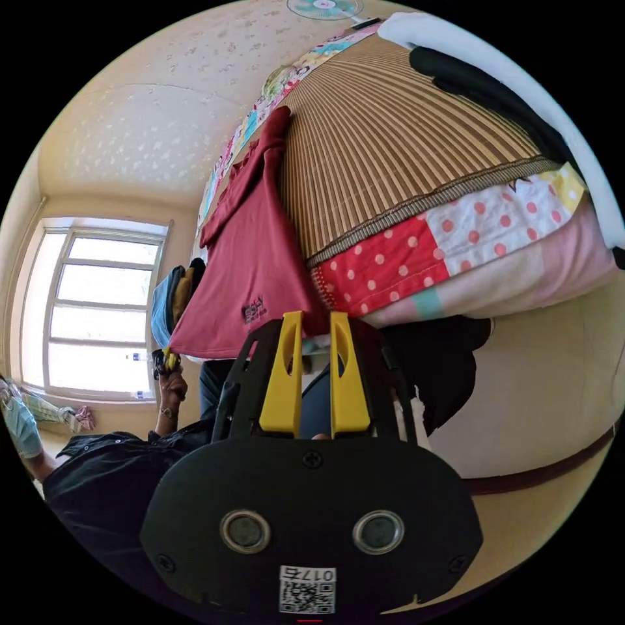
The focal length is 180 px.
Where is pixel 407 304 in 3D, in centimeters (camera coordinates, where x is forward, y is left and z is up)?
(15.6, -8.7, 1.5)

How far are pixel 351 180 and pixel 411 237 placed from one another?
112mm

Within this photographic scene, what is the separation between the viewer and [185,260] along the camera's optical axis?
72.41 inches

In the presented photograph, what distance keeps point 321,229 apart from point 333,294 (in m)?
0.087

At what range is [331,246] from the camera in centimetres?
19.7

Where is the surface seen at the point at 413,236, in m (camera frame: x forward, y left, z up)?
(0.141, -0.090, 0.076)

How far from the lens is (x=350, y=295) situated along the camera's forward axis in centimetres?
18.6

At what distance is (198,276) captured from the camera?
755 mm

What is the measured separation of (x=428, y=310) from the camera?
152 mm

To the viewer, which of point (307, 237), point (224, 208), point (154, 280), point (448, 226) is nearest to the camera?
point (448, 226)

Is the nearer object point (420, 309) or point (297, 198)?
point (420, 309)

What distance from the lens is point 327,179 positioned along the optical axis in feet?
0.692

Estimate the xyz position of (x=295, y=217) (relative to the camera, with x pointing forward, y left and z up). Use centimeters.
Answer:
(25.3, 2.7, 15.6)

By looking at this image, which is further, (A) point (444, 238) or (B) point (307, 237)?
(B) point (307, 237)

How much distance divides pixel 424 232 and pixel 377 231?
0.046 meters

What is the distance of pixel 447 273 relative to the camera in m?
0.127

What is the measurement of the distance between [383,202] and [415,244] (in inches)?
2.29

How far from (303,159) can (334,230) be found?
19.5cm

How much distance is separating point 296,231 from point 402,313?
184 millimetres

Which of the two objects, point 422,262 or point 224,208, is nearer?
point 422,262

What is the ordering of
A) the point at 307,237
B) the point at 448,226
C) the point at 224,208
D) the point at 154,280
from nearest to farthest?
the point at 448,226 → the point at 307,237 → the point at 224,208 → the point at 154,280

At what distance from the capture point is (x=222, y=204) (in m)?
0.571

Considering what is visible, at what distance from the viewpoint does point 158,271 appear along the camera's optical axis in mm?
1622
